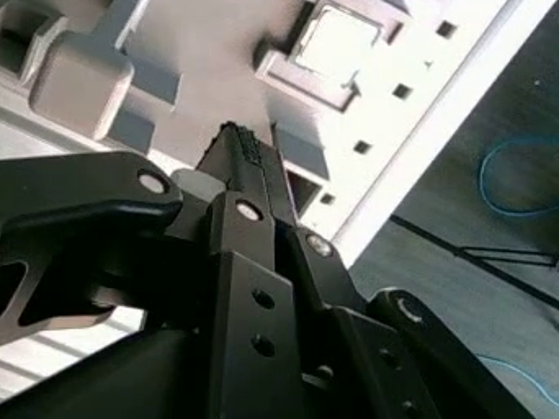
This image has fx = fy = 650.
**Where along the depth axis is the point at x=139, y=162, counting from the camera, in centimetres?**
Somewhere near 11.9 cm.

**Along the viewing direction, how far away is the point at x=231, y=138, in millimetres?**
About 164 mm from the camera.

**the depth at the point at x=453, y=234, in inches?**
That's 58.9 in.

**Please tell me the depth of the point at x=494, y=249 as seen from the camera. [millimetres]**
1520 mm, roughly.

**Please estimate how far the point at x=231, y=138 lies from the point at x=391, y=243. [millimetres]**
Close to 1361 mm.

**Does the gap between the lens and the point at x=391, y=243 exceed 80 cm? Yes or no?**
Yes

